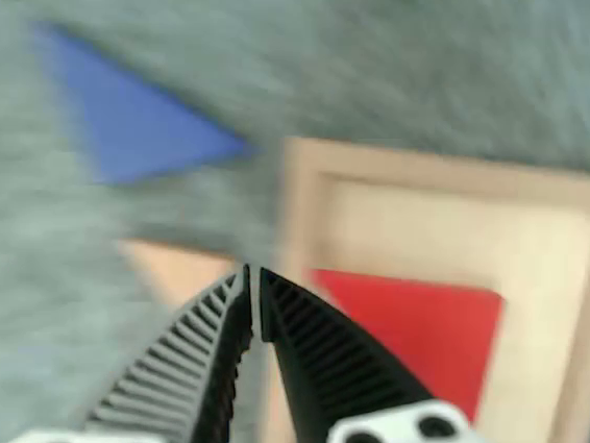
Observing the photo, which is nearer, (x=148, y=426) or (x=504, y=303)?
(x=148, y=426)

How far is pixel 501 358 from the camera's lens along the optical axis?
15.4 centimetres

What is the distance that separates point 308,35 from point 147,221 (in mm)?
74

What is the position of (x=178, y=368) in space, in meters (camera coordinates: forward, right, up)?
(0.089, -0.022, -0.027)

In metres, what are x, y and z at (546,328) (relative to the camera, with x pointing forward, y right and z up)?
(0.150, 0.079, -0.034)

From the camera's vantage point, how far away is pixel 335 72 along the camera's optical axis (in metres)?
0.14

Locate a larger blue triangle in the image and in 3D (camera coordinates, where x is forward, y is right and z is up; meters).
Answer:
(124, 123), at (0.130, -0.047, 0.027)

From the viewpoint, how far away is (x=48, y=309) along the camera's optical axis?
6.14 inches

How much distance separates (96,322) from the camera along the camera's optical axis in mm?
158

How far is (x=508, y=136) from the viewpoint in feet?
0.46

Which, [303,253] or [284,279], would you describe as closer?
[284,279]

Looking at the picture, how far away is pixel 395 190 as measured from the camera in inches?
5.53

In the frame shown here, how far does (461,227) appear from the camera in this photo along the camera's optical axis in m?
0.14

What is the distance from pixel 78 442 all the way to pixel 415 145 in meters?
0.11

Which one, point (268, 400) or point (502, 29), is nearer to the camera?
point (502, 29)

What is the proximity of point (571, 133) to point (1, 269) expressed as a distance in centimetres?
18.0

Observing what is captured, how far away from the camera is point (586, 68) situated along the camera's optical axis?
13.5 centimetres

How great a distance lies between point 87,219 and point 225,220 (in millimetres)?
43
